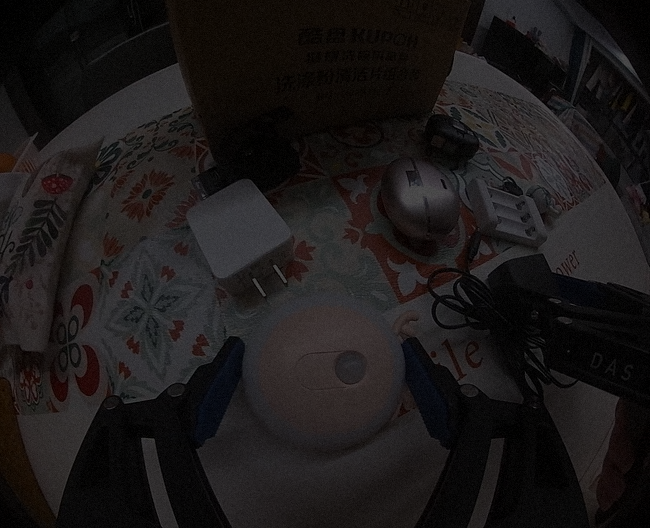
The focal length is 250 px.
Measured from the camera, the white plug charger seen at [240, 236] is 117 mm away.
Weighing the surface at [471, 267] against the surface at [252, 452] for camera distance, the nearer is the surface at [252, 452].
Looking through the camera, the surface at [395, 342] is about 97 mm away.
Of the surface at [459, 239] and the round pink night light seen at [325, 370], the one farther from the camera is the surface at [459, 239].
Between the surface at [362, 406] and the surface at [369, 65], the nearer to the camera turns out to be the surface at [362, 406].
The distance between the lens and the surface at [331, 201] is 154 mm.
